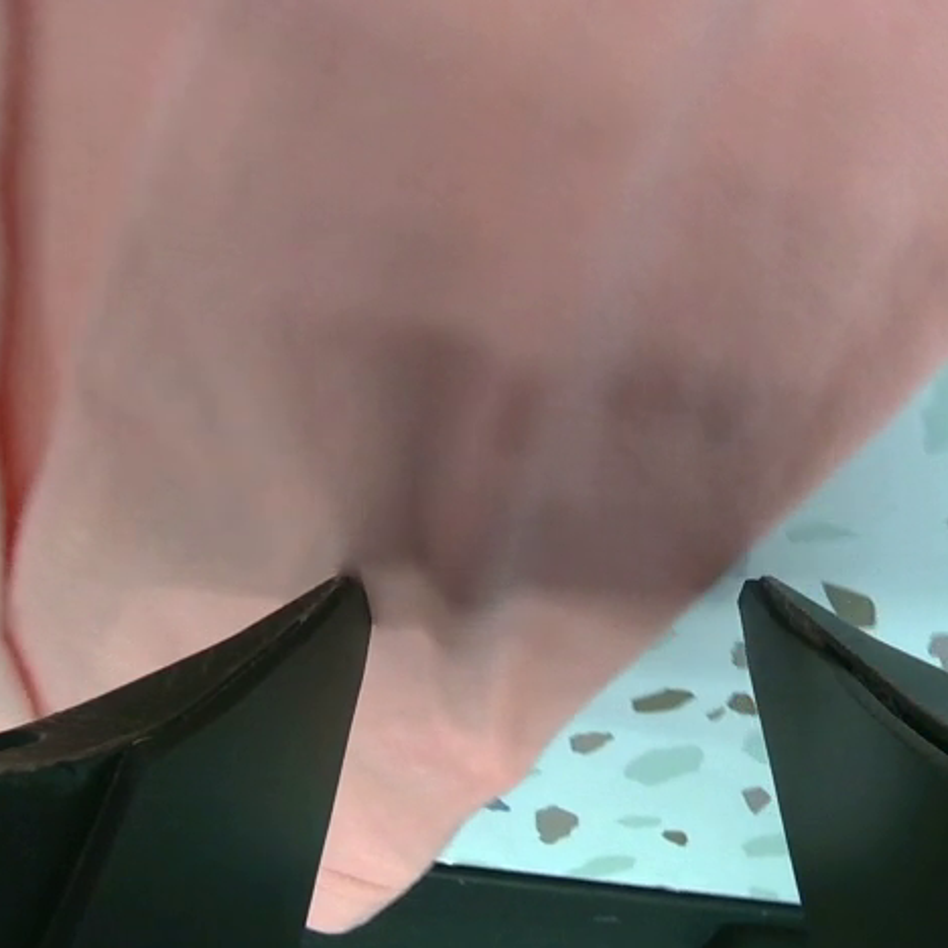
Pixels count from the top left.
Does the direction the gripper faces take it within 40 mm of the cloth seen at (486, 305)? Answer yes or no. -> no
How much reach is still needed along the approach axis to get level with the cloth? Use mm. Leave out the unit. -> 13
